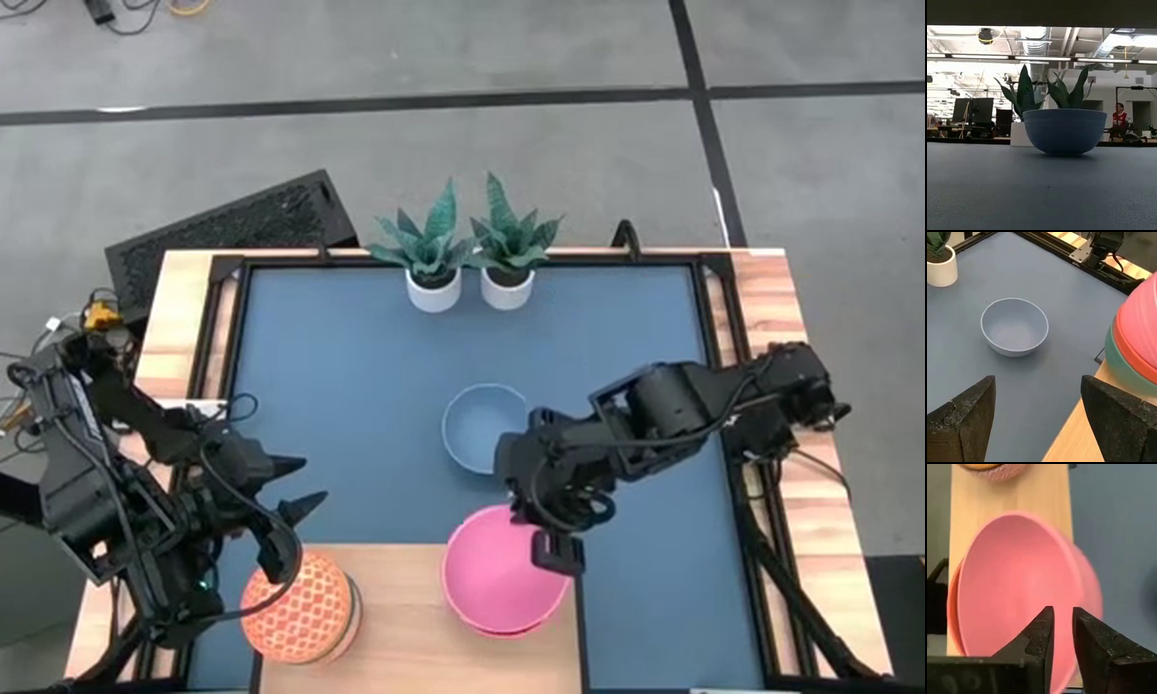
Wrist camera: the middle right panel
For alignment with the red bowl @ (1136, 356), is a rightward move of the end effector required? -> yes
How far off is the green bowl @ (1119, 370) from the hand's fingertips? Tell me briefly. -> Distance from the fingertips to the green bowl @ (1119, 370): 23.8 cm.
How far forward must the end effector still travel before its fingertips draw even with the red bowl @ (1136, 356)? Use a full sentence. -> Along where the gripper points, the separation between its tips and the red bowl @ (1136, 356) is 14.5 cm.
